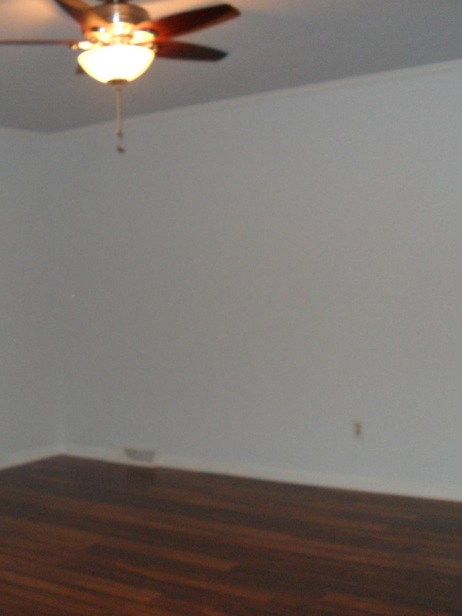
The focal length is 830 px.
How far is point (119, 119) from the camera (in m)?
3.148
